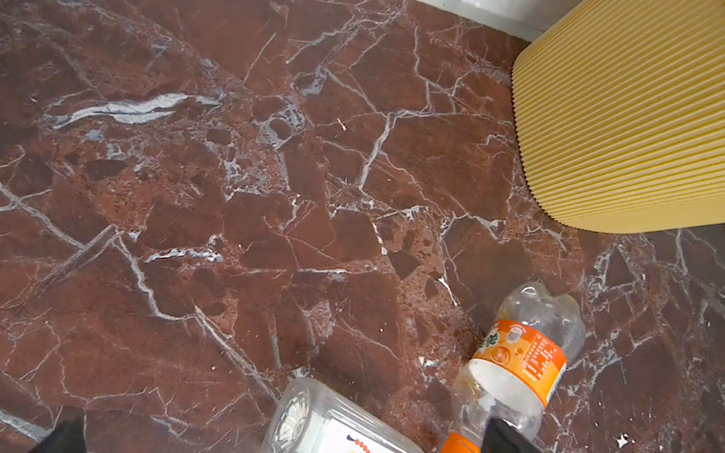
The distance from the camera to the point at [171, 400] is 26.8 cm.
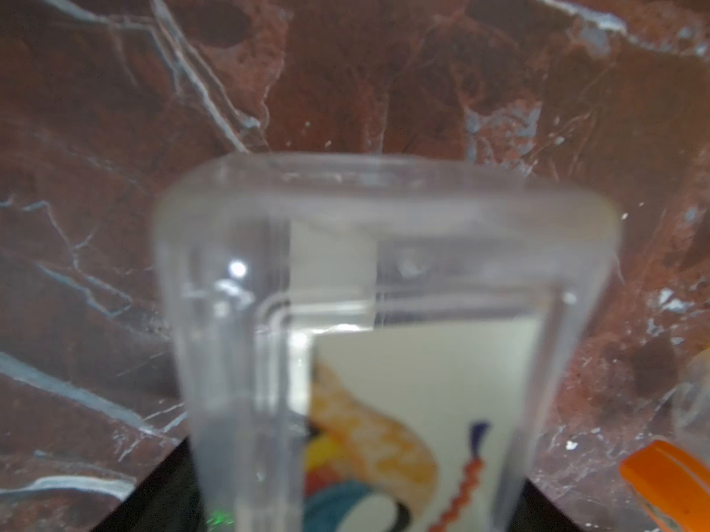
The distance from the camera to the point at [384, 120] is 8.4 cm.
